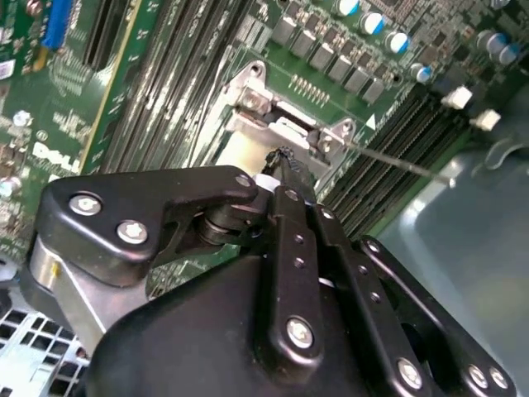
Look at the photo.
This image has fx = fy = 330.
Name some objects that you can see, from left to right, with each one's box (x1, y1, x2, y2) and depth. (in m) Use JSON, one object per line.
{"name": "green computer motherboard", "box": [0, 0, 529, 261], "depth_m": 0.163}
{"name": "white perforated metal grille", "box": [0, 290, 88, 397], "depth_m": 0.244}
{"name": "black RAM slot", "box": [83, 0, 128, 71], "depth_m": 0.138}
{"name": "silver cylindrical capacitor", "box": [360, 12, 384, 35], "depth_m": 0.142}
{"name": "silver cylindrical capacitor", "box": [384, 31, 409, 54], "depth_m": 0.146}
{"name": "silver cylindrical capacitor", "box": [410, 63, 432, 84], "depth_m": 0.153}
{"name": "white plastic connector", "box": [441, 86, 473, 110], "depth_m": 0.149}
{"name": "white plastic connector", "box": [470, 109, 501, 132], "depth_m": 0.155}
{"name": "silver cylindrical capacitor", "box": [477, 30, 508, 56], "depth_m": 0.147}
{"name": "silver cylindrical capacitor", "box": [491, 43, 520, 66], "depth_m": 0.148}

